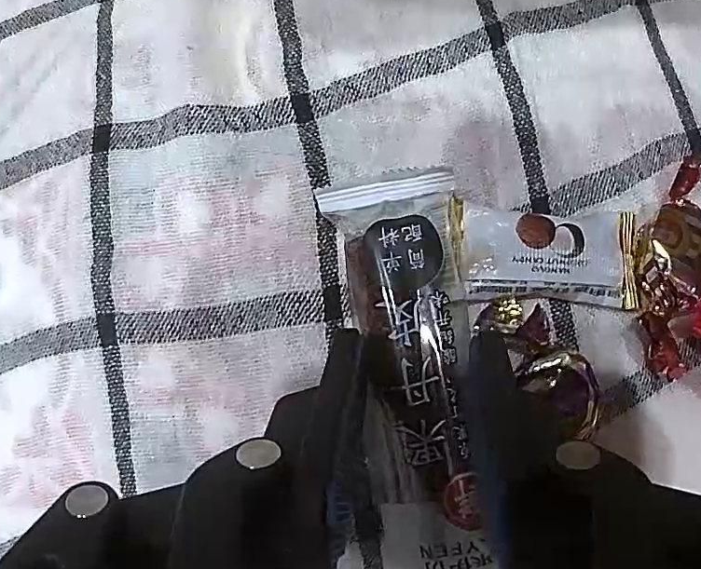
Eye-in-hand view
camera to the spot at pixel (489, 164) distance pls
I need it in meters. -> Approximately 0.144 m
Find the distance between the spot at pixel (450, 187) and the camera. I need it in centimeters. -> Approximately 13.2 cm
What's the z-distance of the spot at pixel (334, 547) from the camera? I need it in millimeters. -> Approximately 76 mm
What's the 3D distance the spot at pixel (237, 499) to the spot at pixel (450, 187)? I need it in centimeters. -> Approximately 8.8 cm
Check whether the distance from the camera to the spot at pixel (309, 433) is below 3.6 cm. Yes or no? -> No
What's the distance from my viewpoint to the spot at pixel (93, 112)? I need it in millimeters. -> Approximately 148 mm
